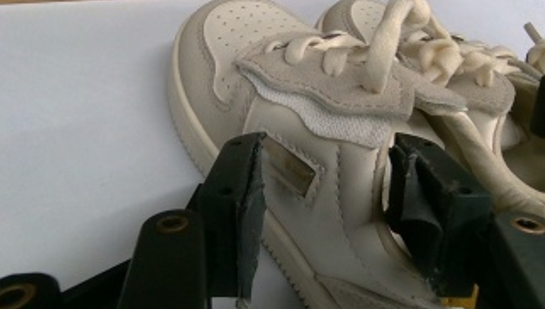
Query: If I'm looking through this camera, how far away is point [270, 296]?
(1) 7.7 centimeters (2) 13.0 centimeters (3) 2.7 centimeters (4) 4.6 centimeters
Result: (2) 13.0 centimeters
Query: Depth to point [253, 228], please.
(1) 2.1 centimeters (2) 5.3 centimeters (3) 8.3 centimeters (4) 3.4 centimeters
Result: (3) 8.3 centimeters
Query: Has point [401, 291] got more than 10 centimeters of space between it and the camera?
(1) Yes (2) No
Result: (2) No
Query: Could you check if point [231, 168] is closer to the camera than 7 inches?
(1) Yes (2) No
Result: (1) Yes
